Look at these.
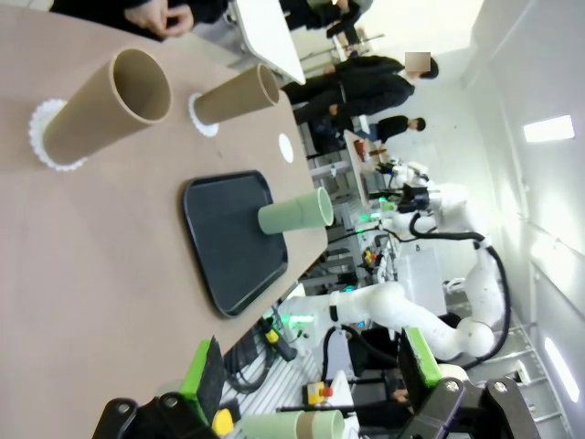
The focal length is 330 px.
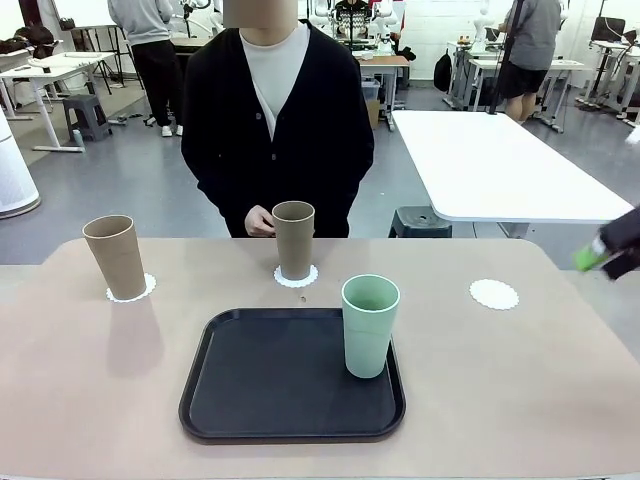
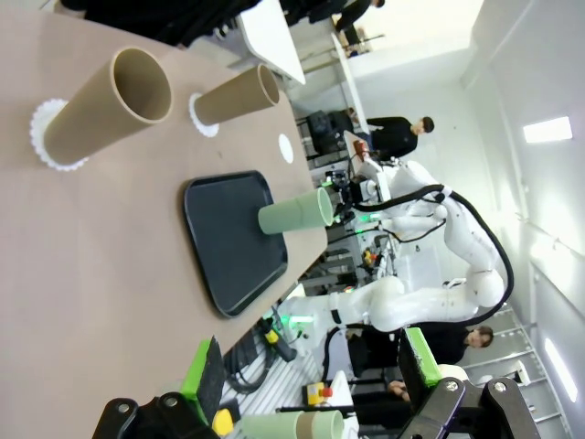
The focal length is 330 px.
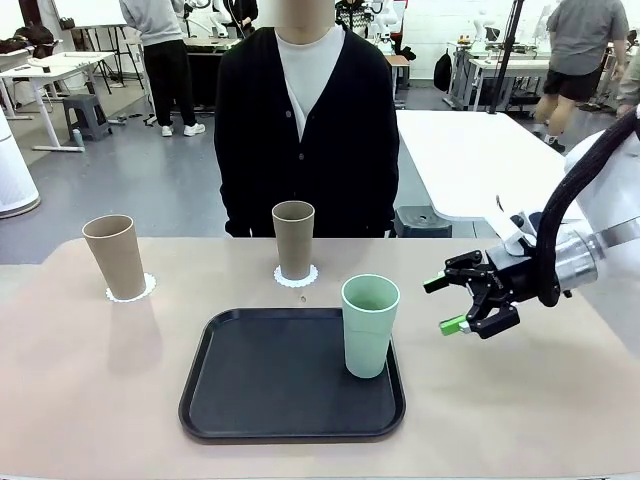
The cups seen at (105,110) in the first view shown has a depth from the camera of 262 millimetres.
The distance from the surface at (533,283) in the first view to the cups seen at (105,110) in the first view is 4610 millimetres.
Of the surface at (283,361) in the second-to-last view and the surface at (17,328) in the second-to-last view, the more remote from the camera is the surface at (283,361) in the second-to-last view.
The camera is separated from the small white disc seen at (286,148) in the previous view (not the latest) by 1057 millimetres.
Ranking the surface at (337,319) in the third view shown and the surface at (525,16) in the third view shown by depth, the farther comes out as the surface at (525,16) in the third view shown.
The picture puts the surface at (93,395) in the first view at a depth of 306 millimetres.
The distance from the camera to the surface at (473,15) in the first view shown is 3073 millimetres.
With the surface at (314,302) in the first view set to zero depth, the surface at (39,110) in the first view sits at -806 millimetres.
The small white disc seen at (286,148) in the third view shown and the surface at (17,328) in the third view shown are 923 millimetres apart.
